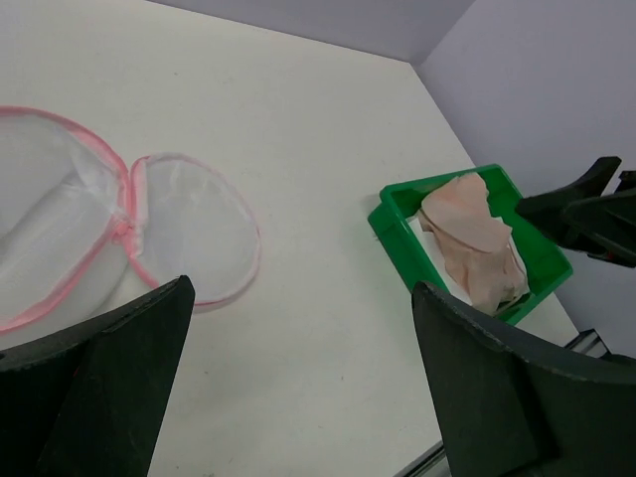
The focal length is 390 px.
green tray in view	True.
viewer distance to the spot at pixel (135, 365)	10.4cm.
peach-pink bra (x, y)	(472, 243)
